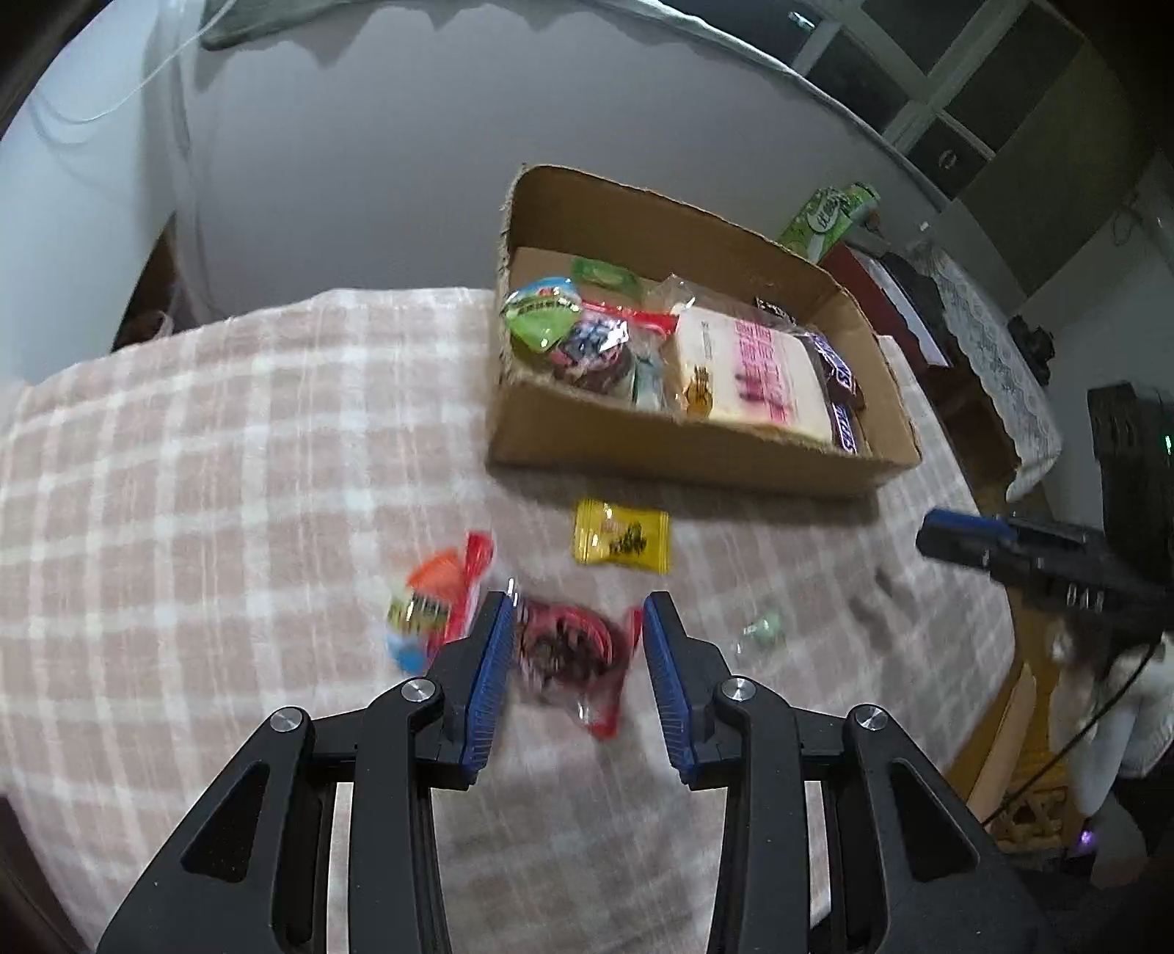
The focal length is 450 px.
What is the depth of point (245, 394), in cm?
16.8
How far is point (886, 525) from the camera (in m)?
0.280
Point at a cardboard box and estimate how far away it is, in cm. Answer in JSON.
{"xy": [560, 213], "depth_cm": 24.0}
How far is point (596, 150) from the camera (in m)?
0.536
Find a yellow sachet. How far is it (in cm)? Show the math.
Pixel: (609, 534)
Edge pixels: (619, 563), (626, 508)
Span in pixels = √((626 − 619)² + (563 − 508)²) = 55 px
Actual span ≈ 2.5 cm
Depth = focal length × actual span ÷ span in pixels = 450 × 2.5 ÷ 55 = 20.5 cm
